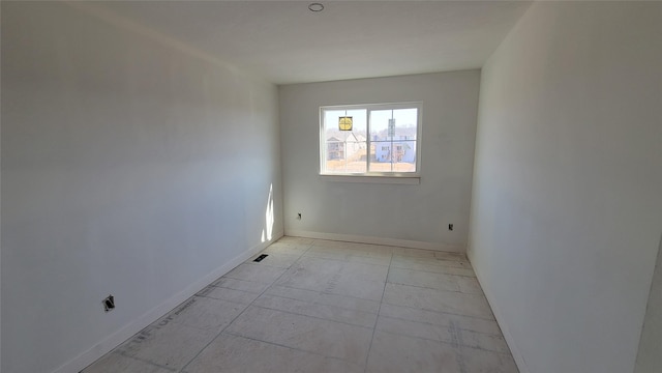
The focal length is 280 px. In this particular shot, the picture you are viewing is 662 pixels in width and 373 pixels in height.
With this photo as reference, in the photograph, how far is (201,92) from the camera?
2689mm

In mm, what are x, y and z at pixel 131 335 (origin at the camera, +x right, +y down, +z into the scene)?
(-1507, 1124, 2100)

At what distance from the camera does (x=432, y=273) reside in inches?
123

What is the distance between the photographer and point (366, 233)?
4059 millimetres

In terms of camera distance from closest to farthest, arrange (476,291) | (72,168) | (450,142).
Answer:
(72,168), (476,291), (450,142)

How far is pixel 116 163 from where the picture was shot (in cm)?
197

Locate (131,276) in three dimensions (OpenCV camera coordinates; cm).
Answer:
(-151, 68, 211)

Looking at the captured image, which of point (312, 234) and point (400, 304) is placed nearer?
point (400, 304)

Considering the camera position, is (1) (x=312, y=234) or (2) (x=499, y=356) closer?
(2) (x=499, y=356)

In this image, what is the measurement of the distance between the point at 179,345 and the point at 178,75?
2.18 m

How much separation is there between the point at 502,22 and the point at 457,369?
2435 mm

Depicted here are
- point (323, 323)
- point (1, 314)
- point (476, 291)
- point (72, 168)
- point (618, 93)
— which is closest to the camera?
point (618, 93)

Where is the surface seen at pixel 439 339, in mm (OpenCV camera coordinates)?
(805, 1136, 2064)

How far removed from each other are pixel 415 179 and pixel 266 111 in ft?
7.31

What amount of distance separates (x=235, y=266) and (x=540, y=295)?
2.90 m

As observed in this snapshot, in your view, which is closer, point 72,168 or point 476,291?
point 72,168

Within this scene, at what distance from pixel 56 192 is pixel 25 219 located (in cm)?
20

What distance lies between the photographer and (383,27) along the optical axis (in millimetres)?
2094

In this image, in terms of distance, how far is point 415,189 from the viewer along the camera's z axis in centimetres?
375

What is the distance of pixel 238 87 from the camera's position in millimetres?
3211

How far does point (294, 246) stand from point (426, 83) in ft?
9.25

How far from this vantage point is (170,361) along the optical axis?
1878mm

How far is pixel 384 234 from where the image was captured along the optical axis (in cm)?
398
